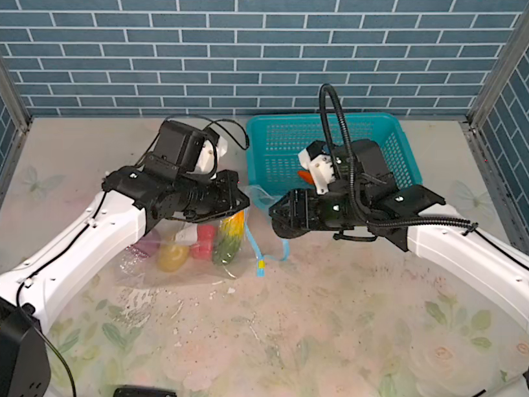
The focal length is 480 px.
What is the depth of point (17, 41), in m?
1.089
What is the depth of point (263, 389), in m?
0.825
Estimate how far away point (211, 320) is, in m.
0.896
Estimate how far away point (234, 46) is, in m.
1.094
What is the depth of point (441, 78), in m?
1.183
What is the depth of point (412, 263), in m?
0.979
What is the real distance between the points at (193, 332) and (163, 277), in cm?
12.5
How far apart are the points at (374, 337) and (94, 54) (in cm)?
85.2
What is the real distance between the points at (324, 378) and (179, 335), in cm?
26.9
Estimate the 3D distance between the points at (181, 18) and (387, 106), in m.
0.585
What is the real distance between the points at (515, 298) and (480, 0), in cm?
75.4
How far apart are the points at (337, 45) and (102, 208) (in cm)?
73.9
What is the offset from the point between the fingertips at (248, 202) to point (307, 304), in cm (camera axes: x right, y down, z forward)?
11.8, 20.6, 10.8
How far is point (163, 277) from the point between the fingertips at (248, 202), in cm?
26.2
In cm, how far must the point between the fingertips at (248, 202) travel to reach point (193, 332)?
27.3
